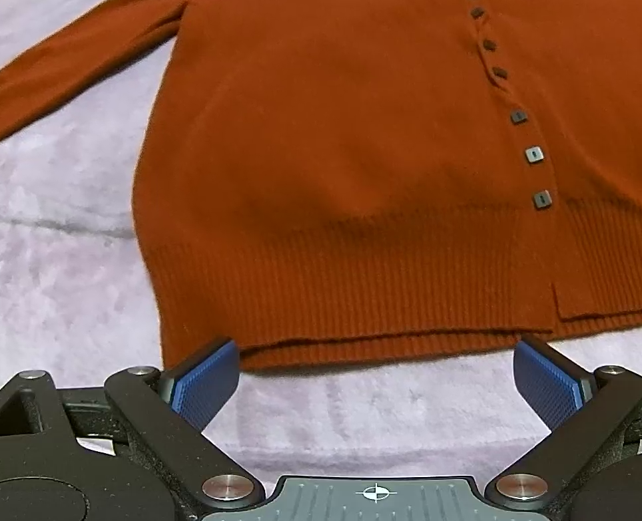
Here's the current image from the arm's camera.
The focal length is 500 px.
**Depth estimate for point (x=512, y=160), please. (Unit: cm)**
roughly 26.3 cm

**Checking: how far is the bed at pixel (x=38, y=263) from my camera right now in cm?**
roughly 30.9 cm

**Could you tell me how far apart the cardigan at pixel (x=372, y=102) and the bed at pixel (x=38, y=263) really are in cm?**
roughly 25.2 cm

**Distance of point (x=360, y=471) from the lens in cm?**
roughly 22.6 cm

